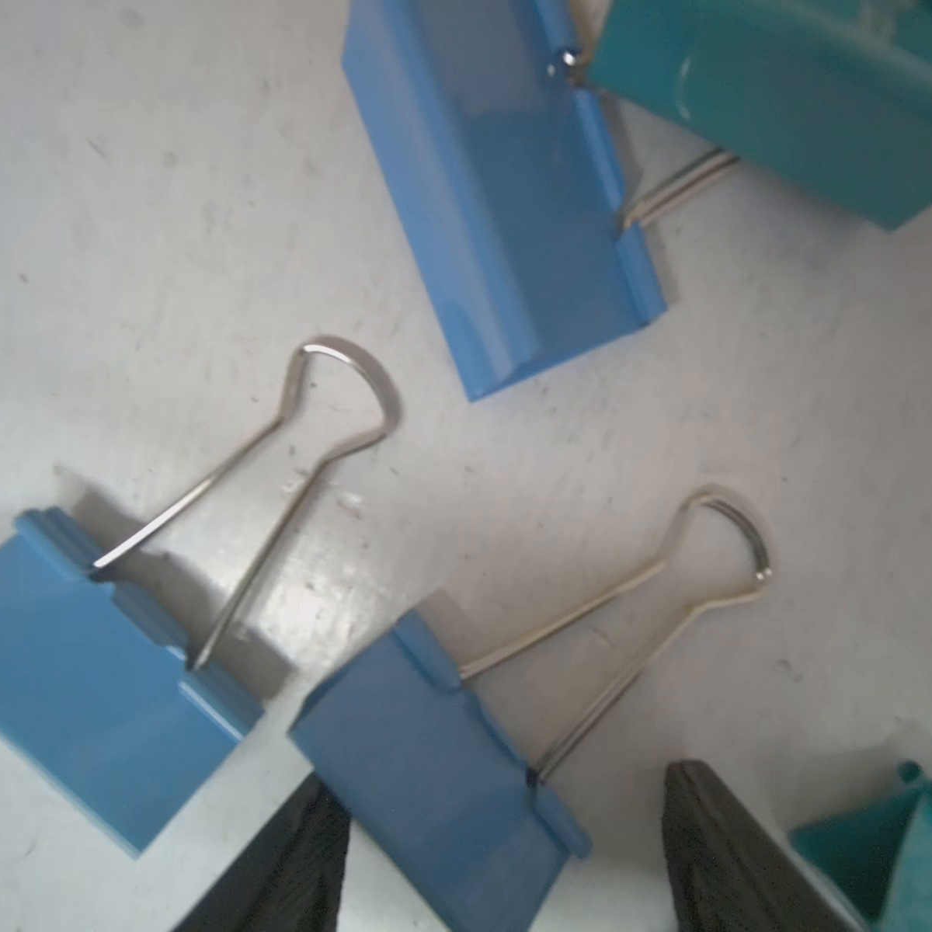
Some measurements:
In the picture from the camera on the wrist, what's the up/down difference between the blue binder clip at [63, 655] and the gripper's direction line? Roughly is fine.
3 cm up relative to the gripper axis.
What's the depth to the blue binder clip at [63, 655]? Roughly is fine.
Roughly 8 cm from the viewpoint.
On which side, left or right, of the fingers is the blue binder clip at [63, 655]?
From what I can see, left.
